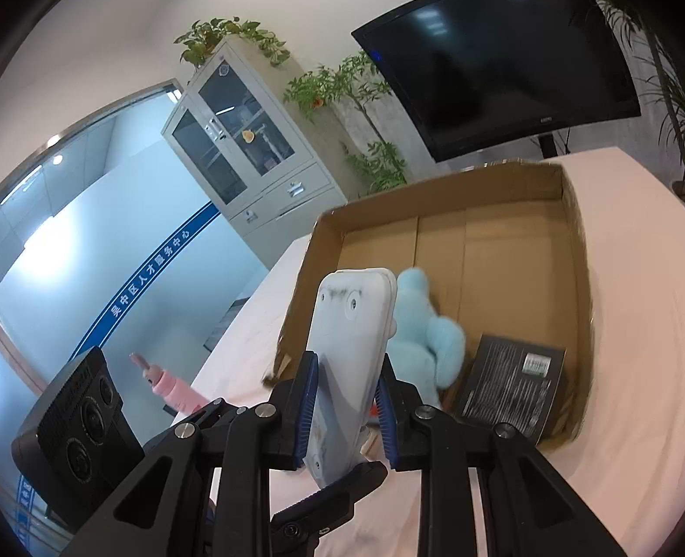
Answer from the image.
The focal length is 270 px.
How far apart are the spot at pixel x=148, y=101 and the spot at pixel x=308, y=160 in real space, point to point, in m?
Roughly 1.359m.
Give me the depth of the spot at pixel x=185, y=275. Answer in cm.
About 141.3cm.
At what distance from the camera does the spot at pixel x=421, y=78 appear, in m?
About 0.817m from the camera.
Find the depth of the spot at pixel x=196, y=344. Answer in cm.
Its depth is about 146.1cm.
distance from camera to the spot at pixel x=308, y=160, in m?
About 1.125m from the camera.
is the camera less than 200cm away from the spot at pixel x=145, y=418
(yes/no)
yes
